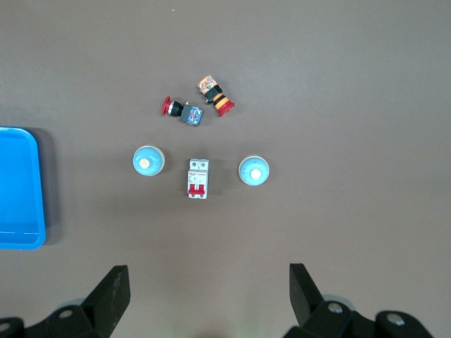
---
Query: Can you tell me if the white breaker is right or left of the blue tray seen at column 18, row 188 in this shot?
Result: right
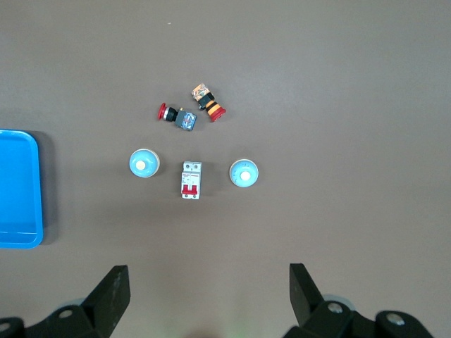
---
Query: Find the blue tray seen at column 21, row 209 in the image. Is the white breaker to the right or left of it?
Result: right
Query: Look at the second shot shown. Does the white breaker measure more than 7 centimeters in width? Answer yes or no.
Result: no
